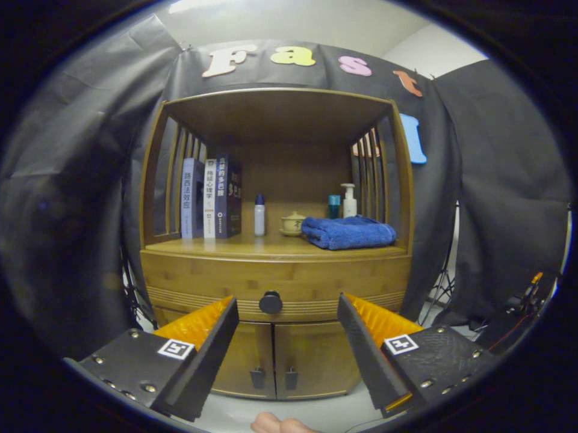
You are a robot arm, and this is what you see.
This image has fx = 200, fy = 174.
- Tell me the distance from the viewpoint to the pump bottle at pixel (349, 199).
- Estimated at 0.599 m.
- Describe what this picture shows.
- A two-jawed gripper faces a brown cabinet whose open shelf holds upright books, some bottles, a small lidded pot and a folded blue towel, with dark cloth and colourful letters behind it.
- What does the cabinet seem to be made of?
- The cabinet seems to be made of wood.
- What is the true 3D distance from the small bottle at pixel (259, 214) to the folded blue towel at pixel (349, 233)?
- I get 0.300 m.
- What distance is the wooden cabinet at pixel (277, 337) from the camera at?
- 0.314 m, roughly.
